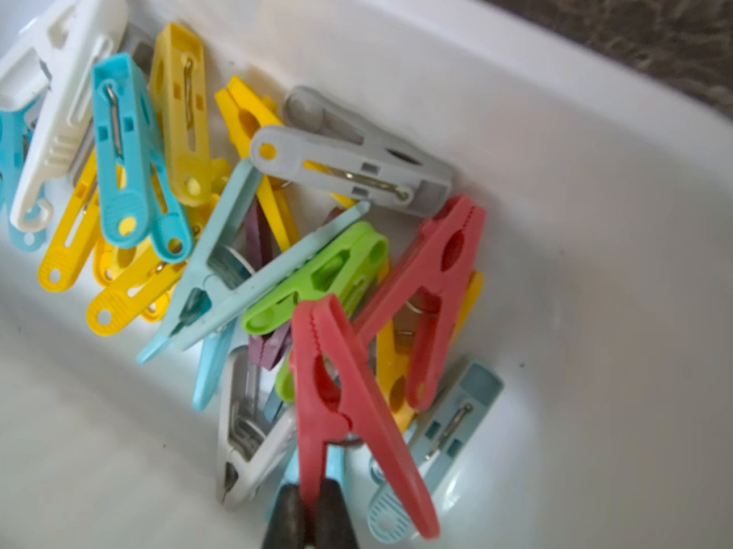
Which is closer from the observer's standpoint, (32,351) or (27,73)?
(27,73)

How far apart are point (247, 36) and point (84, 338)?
127mm

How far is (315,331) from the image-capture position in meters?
0.08

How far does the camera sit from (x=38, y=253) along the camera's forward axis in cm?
14.0

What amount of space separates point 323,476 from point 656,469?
65 millimetres

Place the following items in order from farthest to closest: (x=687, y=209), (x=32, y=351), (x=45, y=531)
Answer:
1. (x=32, y=351)
2. (x=45, y=531)
3. (x=687, y=209)

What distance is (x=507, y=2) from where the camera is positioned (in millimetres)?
117

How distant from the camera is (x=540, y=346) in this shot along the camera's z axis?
12.5cm

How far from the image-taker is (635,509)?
0.270ft

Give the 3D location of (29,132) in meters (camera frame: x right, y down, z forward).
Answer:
(-0.127, -0.050, 0.127)

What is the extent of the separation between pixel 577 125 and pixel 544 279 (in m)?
0.07

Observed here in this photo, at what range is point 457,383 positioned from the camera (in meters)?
0.12

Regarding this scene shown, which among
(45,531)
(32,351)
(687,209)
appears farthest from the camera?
(32,351)

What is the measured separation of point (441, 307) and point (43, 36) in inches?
5.47

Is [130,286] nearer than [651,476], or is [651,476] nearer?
[651,476]

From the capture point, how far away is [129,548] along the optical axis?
0.365 ft

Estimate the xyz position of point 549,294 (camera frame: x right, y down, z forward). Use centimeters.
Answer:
(5.2, 0.6, 12.1)

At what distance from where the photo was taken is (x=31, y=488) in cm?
10.9

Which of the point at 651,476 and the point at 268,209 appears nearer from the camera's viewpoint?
the point at 651,476

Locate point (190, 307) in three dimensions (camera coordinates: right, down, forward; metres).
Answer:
(-0.055, 0.010, 0.111)

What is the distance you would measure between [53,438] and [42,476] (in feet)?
0.05

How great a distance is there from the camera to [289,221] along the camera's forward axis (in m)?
0.12

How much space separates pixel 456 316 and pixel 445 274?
1.2cm
